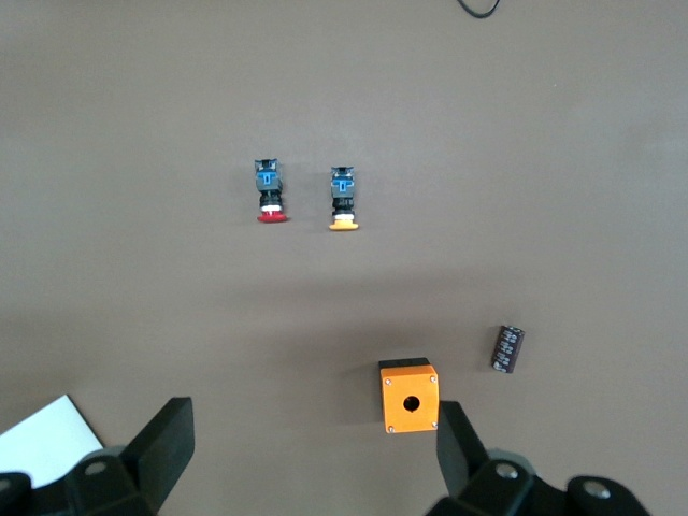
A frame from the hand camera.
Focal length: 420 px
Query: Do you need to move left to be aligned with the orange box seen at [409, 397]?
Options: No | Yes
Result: No
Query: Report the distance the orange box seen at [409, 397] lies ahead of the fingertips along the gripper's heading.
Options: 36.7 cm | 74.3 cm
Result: 36.7 cm
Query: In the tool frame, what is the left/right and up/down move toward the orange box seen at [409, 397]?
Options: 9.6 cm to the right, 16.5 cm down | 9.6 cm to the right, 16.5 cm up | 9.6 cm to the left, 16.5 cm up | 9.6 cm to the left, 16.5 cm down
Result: 9.6 cm to the right, 16.5 cm down
